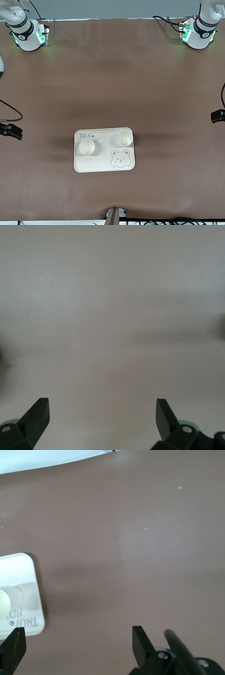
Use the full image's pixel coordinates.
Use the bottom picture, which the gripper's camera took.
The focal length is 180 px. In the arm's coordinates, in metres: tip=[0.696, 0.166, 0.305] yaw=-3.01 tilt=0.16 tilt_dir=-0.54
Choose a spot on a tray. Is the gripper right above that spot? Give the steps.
Tray: at (31, 573)
Where the gripper would land: (100, 584)
Gap right in the image ≈ -0.182 m
Gap up in the image ≈ 0.029 m
Image right, in the arm's axes = (cos(yaw), sin(yaw)) = (cos(-3.01), sin(-3.01)) = (-0.991, -0.131)
Image up, in the arm's axes = (-sin(yaw), cos(yaw)) = (0.131, -0.991)
Move = gap right * image right + gap up * image up = -0.182 * (-0.991, -0.131) + 0.029 * (0.131, -0.991) = (0.184, -0.005) m
New position = tip + move = (0.696, 0.166) + (0.184, -0.005) = (0.880, 0.161) m
Distance to move = sqrt(0.184^2 + (-0.005)^2) = 0.184 m
Lined up (within 0.02 m)? 0.184 >= 0.02, so no
